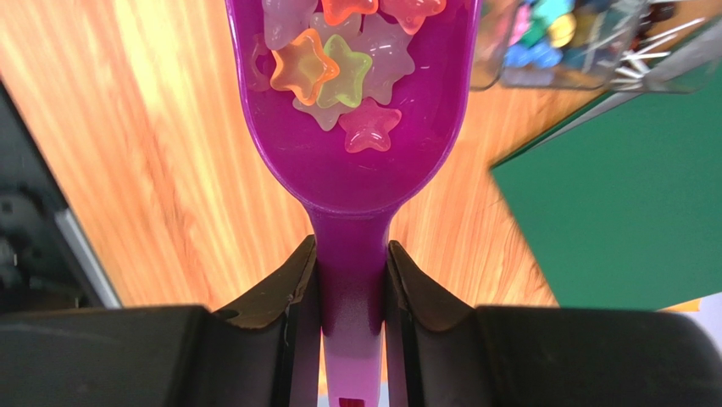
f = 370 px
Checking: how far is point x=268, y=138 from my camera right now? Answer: 9.6 centimeters
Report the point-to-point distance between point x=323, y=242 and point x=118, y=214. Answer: 23.7 centimeters
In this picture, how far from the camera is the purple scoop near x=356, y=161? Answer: 9.7 centimeters
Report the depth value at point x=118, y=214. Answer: 27.2 centimeters
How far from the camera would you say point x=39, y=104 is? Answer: 22.2 centimeters
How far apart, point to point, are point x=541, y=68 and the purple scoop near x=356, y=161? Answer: 22.8 centimeters
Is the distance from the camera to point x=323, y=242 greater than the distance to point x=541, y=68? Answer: no
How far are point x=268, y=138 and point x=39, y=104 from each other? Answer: 21.7 centimeters
